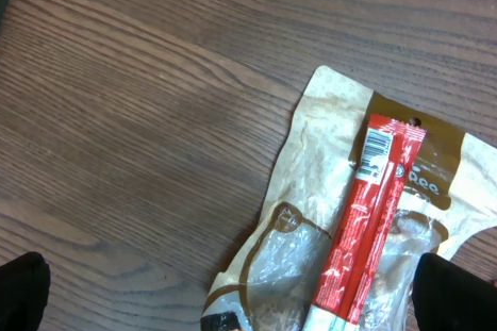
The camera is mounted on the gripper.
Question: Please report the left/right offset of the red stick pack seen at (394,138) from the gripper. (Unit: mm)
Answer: Looks like 104 mm to the right.

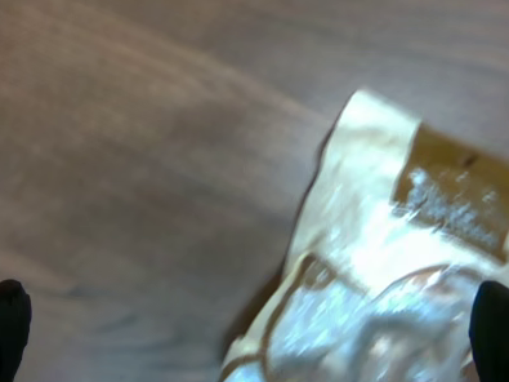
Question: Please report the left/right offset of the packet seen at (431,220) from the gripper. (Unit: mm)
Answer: Looks like 101 mm to the right.

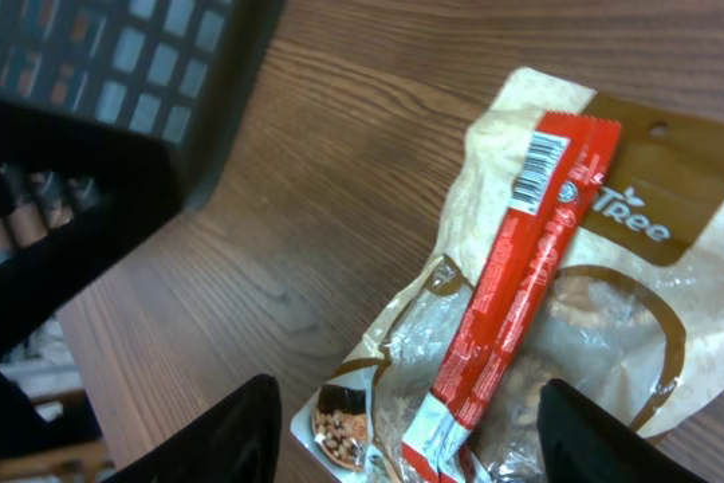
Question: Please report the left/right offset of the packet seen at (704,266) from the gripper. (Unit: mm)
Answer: Looks like 97 mm to the right.

